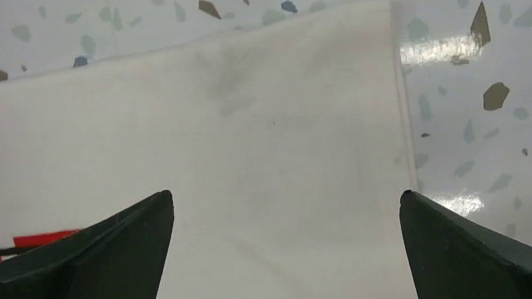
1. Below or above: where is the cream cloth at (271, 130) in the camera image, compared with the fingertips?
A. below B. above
B
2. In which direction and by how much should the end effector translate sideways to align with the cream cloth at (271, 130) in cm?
left: 1.1 centimeters
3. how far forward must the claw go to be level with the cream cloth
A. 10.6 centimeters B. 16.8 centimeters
A
